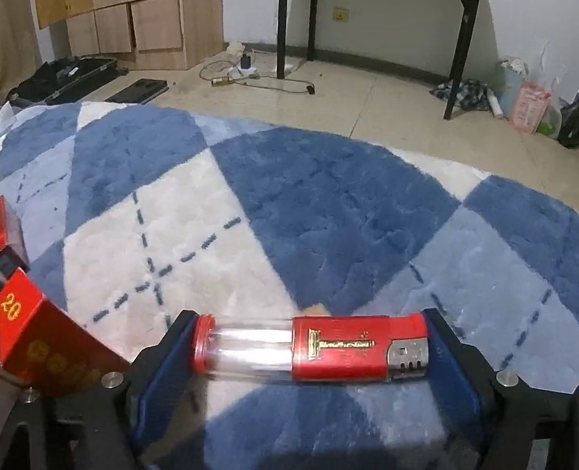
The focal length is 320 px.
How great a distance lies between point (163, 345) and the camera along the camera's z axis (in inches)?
3.69

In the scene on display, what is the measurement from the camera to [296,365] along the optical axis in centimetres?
10.0

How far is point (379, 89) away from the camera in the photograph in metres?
1.47

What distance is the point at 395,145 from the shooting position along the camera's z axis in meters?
1.13

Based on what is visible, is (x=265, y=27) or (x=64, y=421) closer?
(x=64, y=421)

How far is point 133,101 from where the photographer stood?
1.27m

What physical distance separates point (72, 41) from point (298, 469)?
2633 mm

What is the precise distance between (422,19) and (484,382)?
1873 mm

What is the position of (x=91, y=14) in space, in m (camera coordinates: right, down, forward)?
(-1.308, -1.399, 1.459)

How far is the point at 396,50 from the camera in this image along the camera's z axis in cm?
156.1

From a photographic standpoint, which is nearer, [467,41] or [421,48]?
[467,41]

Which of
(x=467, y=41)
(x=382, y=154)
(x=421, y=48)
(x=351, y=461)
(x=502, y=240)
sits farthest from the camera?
(x=421, y=48)

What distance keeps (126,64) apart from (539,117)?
2.42 m

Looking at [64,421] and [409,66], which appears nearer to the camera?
[64,421]

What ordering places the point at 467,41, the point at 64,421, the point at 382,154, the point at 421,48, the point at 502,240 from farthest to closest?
the point at 421,48 > the point at 467,41 > the point at 382,154 > the point at 502,240 > the point at 64,421

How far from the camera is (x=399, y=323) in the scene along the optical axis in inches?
4.11

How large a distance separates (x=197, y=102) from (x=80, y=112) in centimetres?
114.6

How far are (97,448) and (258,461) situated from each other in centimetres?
6.1

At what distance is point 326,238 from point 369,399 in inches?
3.10

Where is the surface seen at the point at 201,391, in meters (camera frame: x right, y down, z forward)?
(-0.033, 0.058, 0.110)

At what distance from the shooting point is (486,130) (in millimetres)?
1277

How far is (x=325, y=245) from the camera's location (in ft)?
0.51

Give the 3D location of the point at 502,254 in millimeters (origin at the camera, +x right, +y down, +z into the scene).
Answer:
(108, 11, 141)
